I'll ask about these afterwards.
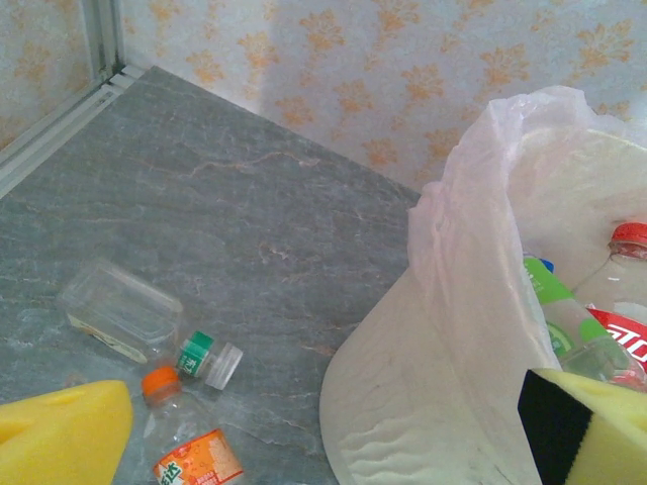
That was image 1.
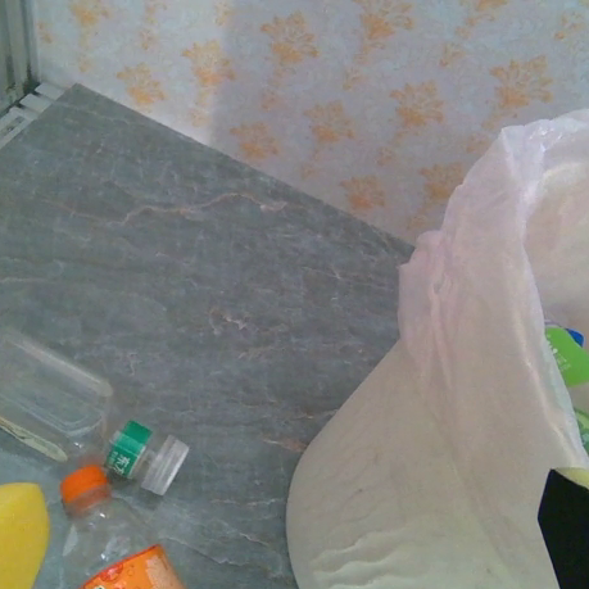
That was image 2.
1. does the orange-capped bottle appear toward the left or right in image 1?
Left.
